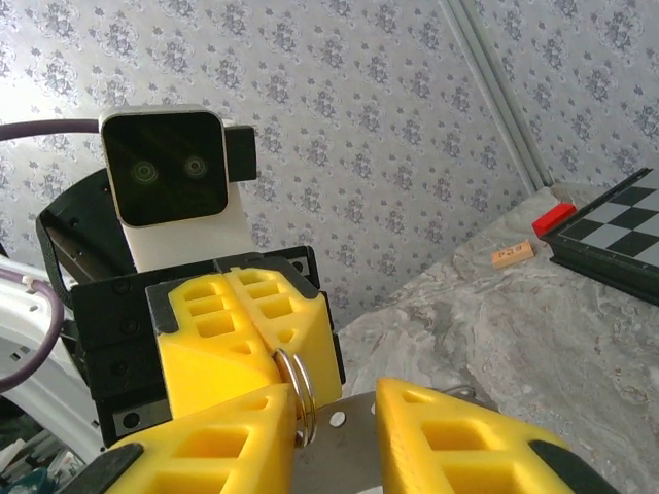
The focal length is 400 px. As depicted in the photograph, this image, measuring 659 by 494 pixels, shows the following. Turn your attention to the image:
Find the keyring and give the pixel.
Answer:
[297,383]

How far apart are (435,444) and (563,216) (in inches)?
25.05

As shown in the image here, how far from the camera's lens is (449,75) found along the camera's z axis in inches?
29.77

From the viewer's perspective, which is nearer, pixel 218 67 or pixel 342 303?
pixel 218 67

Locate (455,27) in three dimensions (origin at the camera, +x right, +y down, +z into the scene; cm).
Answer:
(23.0, -40.6, 73.4)

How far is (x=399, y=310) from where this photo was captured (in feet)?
2.298

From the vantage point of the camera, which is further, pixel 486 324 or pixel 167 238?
pixel 486 324

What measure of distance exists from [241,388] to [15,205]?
75.9cm

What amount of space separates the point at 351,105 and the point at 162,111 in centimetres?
63.4

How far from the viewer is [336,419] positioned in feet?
0.346

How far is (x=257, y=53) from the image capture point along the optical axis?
2.244 feet

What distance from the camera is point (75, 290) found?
0.467 ft

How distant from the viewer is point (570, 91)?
2.085 feet

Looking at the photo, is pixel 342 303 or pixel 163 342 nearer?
pixel 163 342

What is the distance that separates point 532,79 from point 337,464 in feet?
2.521

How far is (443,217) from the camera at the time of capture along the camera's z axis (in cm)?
81.5

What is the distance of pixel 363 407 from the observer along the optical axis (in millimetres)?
106

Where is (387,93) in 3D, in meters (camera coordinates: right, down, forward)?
(0.105, -0.286, 0.742)
